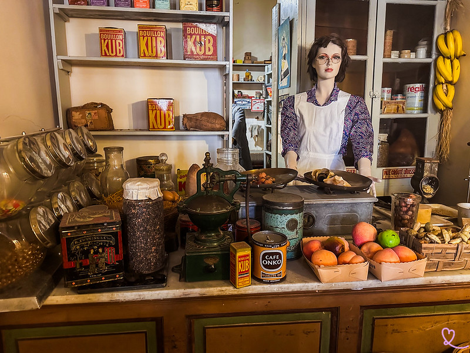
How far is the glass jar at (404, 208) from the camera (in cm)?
147.6
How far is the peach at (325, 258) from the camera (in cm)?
117.2
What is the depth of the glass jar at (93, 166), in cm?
178.8
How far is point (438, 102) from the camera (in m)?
2.92
